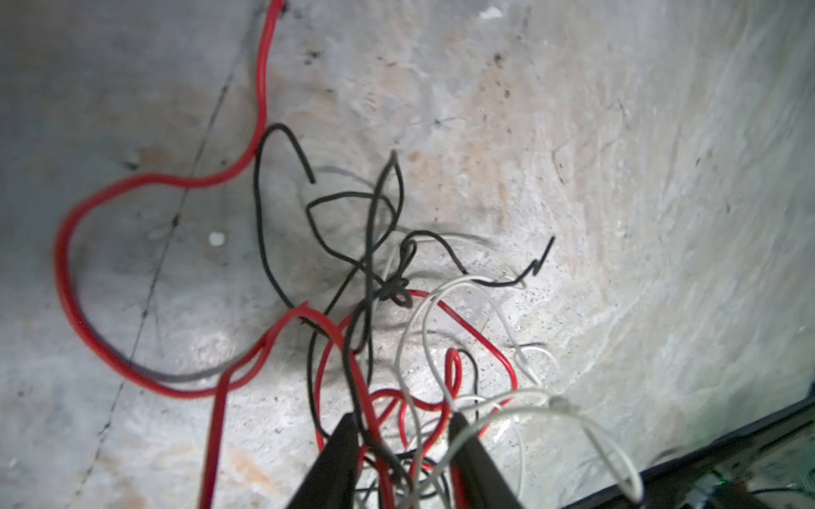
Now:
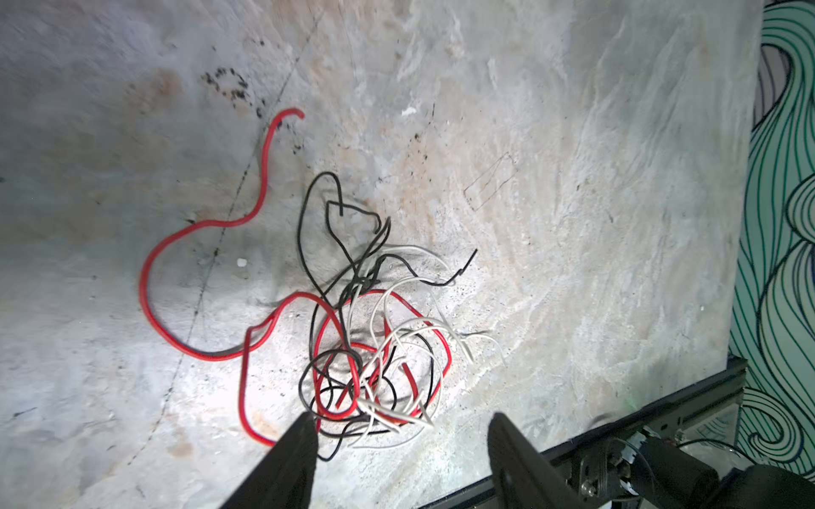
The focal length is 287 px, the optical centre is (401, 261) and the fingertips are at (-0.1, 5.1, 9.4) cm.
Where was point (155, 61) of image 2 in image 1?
out of view
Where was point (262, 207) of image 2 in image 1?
[253, 154]
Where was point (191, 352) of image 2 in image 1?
[137, 376]
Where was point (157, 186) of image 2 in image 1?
[66, 99]
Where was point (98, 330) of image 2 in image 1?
out of view
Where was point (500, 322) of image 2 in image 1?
[573, 339]
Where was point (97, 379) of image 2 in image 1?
out of view
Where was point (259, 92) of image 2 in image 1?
out of view
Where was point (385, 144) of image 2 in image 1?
[450, 65]
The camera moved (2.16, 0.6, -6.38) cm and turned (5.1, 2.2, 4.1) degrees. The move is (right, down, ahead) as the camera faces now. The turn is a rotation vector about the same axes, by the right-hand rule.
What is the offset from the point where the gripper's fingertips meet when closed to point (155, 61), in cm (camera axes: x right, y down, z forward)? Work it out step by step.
In image 1: out of view, so can't triangulate
Depth by eye ≈ 14.2 cm
Right of the camera ≈ -12.2 cm
Down from the camera ≈ -9.4 cm
Offset = (right, down, depth) - fingertips = (-12.2, -9.4, 14.2) - (-0.1, 5.1, 9.4) = (-12.1, -14.5, 4.8) cm
Between the fingers? no
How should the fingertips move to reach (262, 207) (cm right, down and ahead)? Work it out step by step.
In image 1: (253, 154)
Lens distortion: small
With the camera's turn undone = (253, 154) rotated by (-5.1, -2.2, -4.1) degrees = (237, 191)
Shift in x = 237 - 262 = -25 px
Pixels from centre = 237 - 401 = -164 px
Depth = (focal length * move right - pixels from centre * move ahead) / shift = (287 * 2.16 - (-164) * (-6.38)) / (-25) = (619.92 - 1046.32) / (-25) = -426.4 / (-25) = 17.1 cm
Right of the camera ≈ -8.4 cm
Down from the camera ≈ -3.1 cm
Offset = (right, down, depth) - fingertips = (-8.4, -3.1, 17.1) - (-0.1, 5.1, 9.4) = (-8.3, -8.2, 7.7) cm
Between the fingers? no
